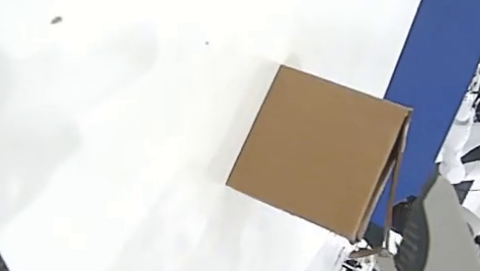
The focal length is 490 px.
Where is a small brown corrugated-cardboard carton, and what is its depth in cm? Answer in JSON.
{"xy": [322, 147], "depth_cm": 28.3}
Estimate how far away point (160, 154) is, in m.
0.203
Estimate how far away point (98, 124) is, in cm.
15.4
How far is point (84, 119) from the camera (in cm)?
14.7
